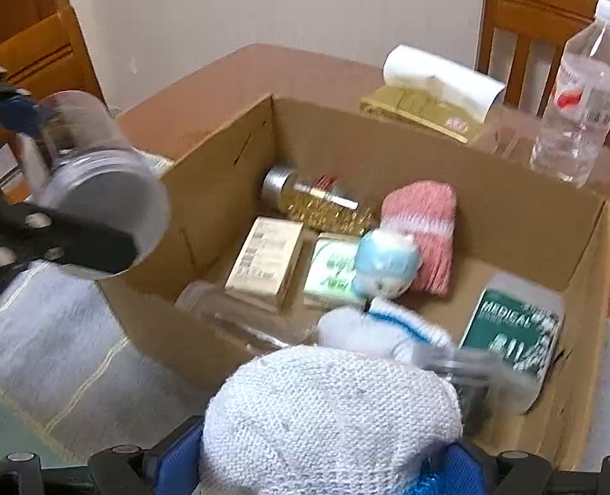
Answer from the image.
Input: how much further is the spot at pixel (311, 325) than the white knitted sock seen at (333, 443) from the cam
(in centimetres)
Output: The spot at pixel (311, 325) sits deeper in the scene than the white knitted sock seen at (333, 443), by 25 cm.
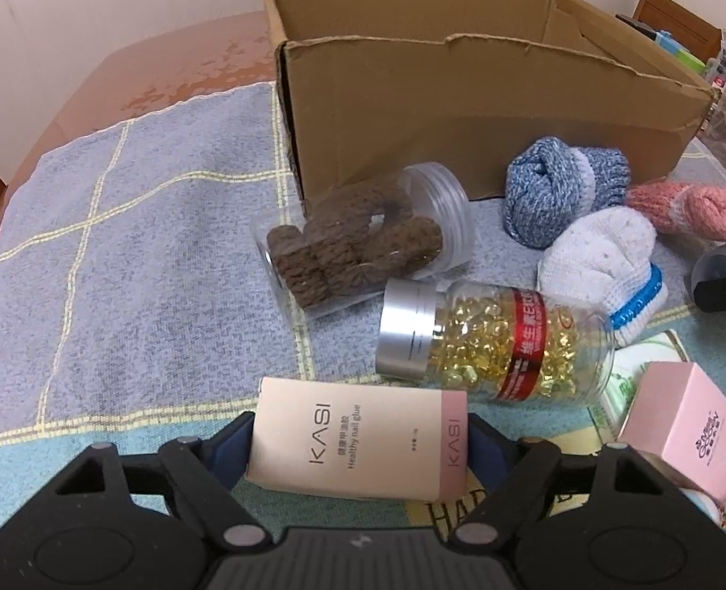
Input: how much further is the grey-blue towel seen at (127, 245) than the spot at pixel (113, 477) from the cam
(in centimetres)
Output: The grey-blue towel seen at (127, 245) sits deeper in the scene than the spot at pixel (113, 477), by 14 cm.
